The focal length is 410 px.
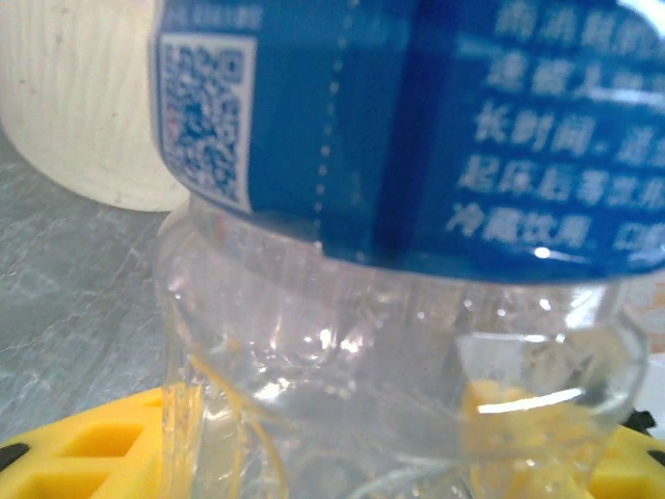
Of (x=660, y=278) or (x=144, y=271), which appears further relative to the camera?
(x=660, y=278)

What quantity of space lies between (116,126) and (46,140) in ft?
0.226

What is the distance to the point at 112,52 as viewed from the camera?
0.256 m

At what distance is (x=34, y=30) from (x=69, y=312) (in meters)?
0.189

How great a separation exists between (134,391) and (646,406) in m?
0.417

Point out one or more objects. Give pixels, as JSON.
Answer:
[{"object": "bottle", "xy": [416, 156]}]

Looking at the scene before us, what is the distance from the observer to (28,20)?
0.259m

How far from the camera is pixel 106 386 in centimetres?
27.9

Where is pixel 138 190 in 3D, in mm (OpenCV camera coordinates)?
(-165, -52, 357)

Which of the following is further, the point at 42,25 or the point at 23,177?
the point at 23,177

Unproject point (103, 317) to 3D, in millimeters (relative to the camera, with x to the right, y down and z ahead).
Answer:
(-169, 51, 305)

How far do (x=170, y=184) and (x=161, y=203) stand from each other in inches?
1.12

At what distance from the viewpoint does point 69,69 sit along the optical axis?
26.9 centimetres

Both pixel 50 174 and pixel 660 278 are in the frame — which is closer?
pixel 50 174

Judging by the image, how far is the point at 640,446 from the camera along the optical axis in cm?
6.4

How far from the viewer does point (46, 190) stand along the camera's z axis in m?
0.342

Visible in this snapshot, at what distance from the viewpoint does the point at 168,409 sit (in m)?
0.079

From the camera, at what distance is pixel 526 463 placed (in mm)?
66
